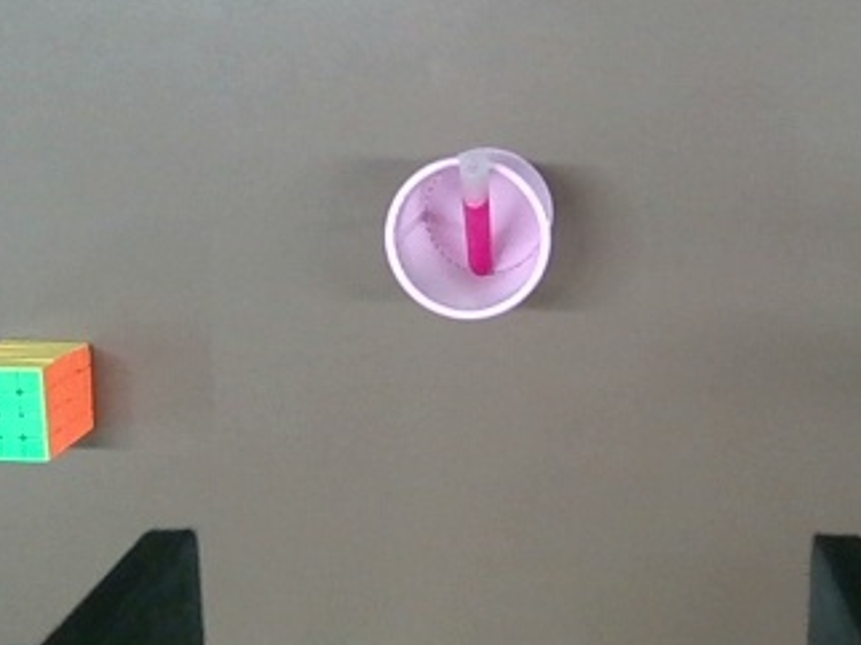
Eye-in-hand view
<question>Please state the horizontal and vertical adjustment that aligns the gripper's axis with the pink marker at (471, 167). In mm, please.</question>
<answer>46 millimeters left / 47 millimeters up</answer>
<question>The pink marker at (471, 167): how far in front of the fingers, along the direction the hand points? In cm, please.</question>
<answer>42.4 centimeters</answer>
